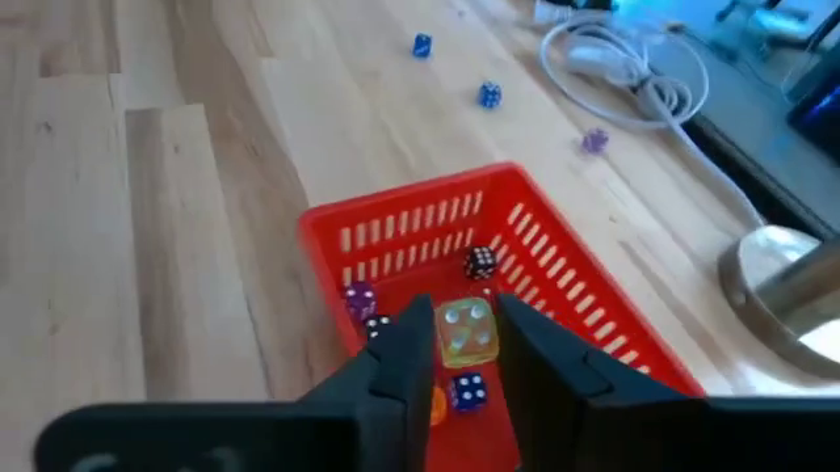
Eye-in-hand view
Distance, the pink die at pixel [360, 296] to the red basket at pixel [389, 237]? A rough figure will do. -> The pink die at pixel [360, 296] and the red basket at pixel [389, 237] are 3 cm apart.
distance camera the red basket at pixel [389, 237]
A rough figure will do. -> The camera's distance to the red basket at pixel [389, 237] comes out to 20 cm.
